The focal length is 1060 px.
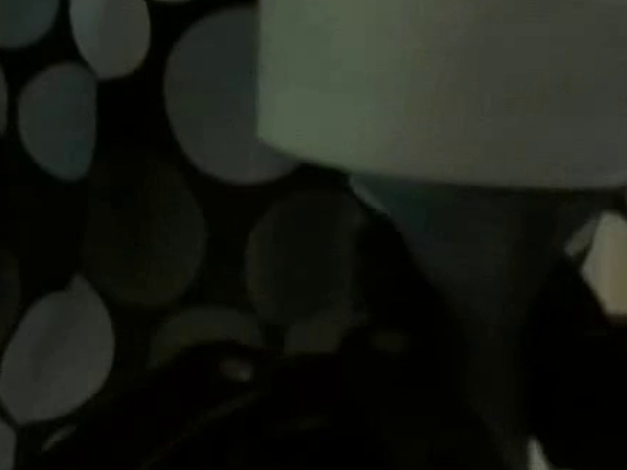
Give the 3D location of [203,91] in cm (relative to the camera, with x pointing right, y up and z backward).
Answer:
(-2.8, 3.7, -26.7)

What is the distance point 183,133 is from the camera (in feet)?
0.884

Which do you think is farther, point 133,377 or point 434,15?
point 133,377

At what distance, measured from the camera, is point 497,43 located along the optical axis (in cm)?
13.0

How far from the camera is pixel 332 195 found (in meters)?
0.279

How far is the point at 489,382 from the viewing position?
148 millimetres

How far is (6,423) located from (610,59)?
0.205 metres

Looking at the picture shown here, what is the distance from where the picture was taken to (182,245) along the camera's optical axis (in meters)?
0.277

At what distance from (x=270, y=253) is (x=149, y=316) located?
0.036 m

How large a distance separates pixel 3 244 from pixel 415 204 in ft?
0.533

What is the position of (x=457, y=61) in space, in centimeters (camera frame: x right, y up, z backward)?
(1.8, 2.2, -13.1)

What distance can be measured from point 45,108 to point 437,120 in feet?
0.514

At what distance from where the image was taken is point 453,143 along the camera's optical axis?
0.133 m

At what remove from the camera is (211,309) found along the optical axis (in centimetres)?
28.3

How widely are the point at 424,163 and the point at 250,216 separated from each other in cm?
14.6

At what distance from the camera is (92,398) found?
28.4 cm

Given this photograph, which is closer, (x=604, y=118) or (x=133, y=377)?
(x=604, y=118)

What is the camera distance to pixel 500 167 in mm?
133

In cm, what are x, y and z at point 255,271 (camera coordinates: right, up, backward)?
(-1.6, -1.0, -28.2)

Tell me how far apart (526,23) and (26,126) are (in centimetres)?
16.8
